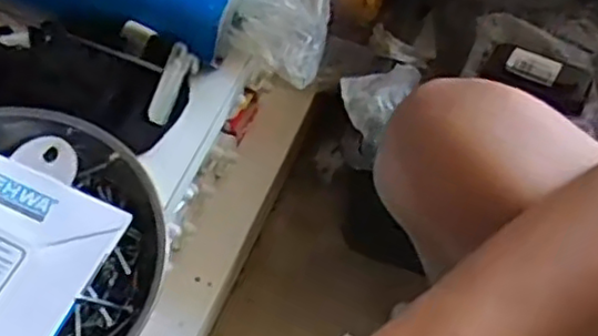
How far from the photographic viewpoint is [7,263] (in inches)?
16.93

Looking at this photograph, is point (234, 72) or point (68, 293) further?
point (234, 72)

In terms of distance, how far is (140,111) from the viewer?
0.512 m

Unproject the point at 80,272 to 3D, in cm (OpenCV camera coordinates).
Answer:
(-12.7, 6.2, 43.3)

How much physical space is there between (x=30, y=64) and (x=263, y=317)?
428 mm

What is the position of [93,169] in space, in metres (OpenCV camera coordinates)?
(-0.133, 0.001, 0.485)

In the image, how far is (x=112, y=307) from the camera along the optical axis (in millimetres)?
438

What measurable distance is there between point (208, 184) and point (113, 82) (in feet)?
1.028

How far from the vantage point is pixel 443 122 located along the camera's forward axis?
388 millimetres

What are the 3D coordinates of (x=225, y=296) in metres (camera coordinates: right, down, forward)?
(-0.079, 0.141, 0.798)

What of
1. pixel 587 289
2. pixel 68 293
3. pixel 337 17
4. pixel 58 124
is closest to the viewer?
pixel 587 289

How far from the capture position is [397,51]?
0.796 m

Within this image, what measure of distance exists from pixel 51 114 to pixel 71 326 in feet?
0.451

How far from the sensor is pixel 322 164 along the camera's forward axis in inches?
37.04

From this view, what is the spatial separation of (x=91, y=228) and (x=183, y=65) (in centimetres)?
14.1

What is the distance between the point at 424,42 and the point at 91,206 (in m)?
0.496

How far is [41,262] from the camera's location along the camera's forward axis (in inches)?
17.03

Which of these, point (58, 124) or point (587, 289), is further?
point (58, 124)

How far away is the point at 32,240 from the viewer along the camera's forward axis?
1.438 ft

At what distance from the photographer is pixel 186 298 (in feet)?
2.528

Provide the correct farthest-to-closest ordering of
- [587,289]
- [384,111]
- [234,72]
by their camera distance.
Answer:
[384,111]
[234,72]
[587,289]

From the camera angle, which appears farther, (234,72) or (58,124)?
(234,72)

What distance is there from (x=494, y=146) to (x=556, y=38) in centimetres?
47.8
